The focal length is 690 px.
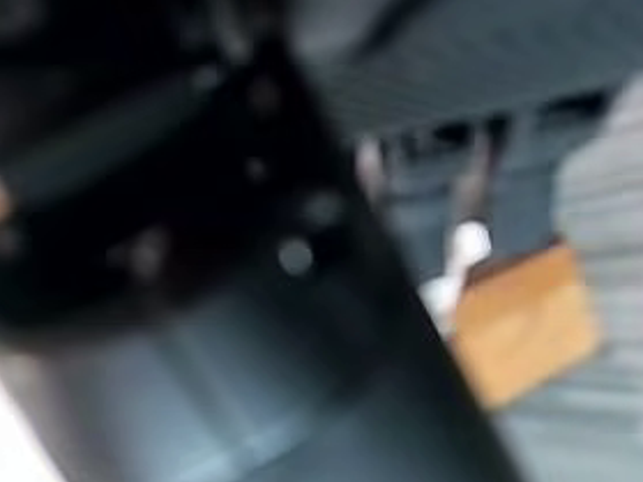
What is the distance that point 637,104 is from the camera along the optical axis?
841 mm

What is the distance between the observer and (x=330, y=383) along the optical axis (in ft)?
0.184

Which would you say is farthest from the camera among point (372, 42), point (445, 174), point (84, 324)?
point (445, 174)

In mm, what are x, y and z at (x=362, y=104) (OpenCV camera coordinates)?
(5, -16, 85)

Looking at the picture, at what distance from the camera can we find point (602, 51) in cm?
8.2

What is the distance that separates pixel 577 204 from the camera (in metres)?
0.934

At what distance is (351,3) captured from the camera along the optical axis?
6.5 centimetres

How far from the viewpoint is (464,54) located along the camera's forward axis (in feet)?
0.252

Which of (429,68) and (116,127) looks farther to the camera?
(429,68)

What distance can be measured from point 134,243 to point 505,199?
0.387ft

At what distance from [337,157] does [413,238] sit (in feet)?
0.297

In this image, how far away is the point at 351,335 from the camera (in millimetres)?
57

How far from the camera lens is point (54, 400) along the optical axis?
2.05 inches

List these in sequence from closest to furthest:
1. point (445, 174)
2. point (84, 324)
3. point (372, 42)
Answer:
point (84, 324)
point (372, 42)
point (445, 174)

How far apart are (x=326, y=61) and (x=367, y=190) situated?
0.061ft

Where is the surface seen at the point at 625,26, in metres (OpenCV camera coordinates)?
(0.031, -0.022, 0.078)

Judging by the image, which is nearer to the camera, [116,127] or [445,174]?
[116,127]

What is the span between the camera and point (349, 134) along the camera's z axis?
0.306 ft

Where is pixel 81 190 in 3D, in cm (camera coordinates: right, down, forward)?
(-2.0, -0.4, 5.5)

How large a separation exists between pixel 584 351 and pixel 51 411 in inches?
38.17

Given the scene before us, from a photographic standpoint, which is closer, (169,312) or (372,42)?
(169,312)
